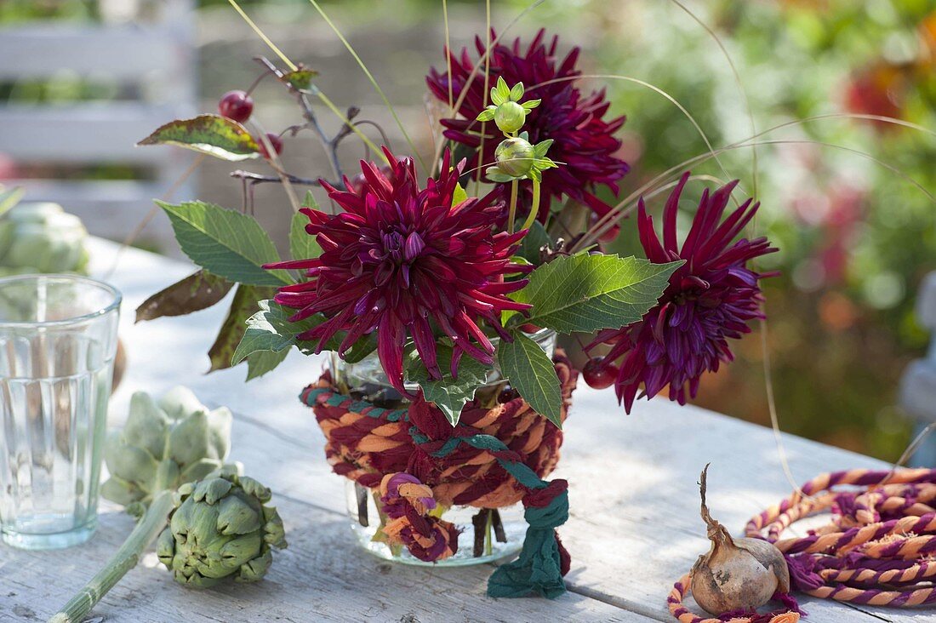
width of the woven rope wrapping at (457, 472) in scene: 113 millimetres
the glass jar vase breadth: 103 millimetres
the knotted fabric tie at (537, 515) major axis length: 112 millimetres
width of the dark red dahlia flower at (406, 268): 103 millimetres
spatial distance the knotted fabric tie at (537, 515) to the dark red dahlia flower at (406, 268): 158 millimetres
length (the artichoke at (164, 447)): 74 millimetres
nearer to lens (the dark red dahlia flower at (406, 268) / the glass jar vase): The dark red dahlia flower
